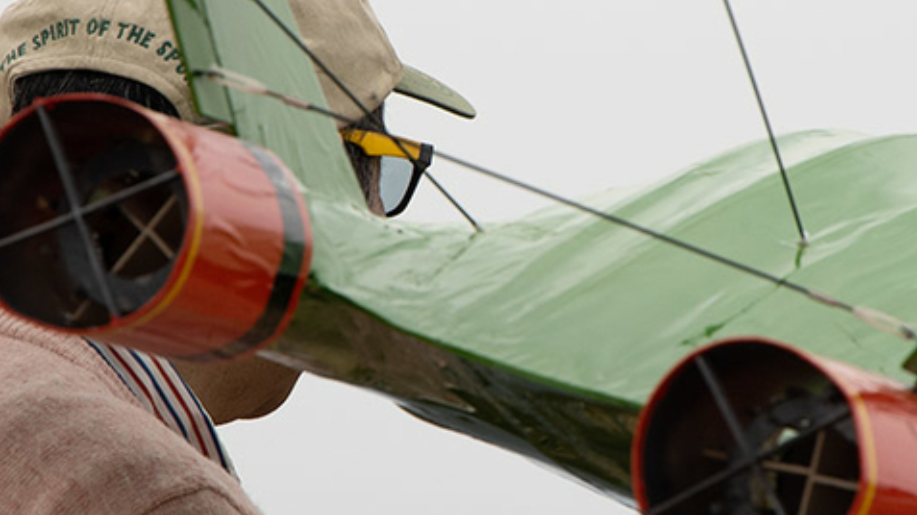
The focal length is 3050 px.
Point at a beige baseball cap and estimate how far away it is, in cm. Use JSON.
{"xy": [137, 24], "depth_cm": 166.6}
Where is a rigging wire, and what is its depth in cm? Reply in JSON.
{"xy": [604, 218], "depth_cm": 135.5}
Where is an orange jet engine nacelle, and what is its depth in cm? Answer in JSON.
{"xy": [806, 481], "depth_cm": 122.9}
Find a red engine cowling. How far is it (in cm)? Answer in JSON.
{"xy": [135, 231], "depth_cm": 131.1}
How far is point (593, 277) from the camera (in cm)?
148.4
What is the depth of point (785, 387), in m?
1.230
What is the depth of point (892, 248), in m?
1.585
